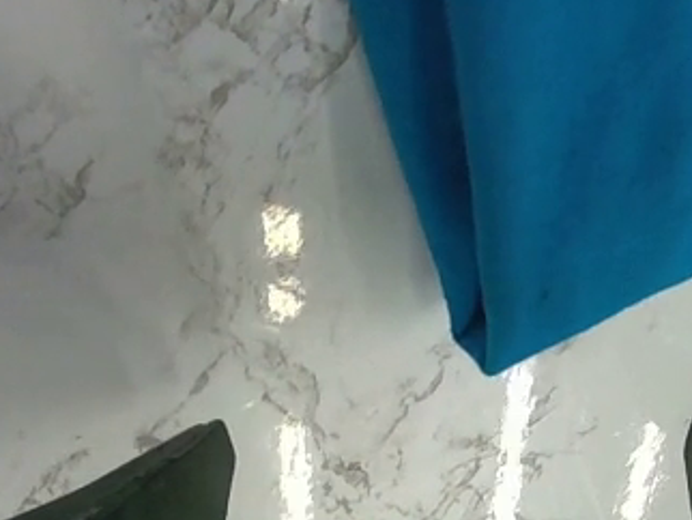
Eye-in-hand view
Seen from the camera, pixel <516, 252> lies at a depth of sixteen centimetres.
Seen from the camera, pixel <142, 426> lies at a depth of seventeen centimetres.
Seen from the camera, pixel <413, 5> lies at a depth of fourteen centimetres.
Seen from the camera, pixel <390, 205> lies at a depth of sixteen centimetres.
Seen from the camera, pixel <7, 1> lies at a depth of thirteen centimetres.
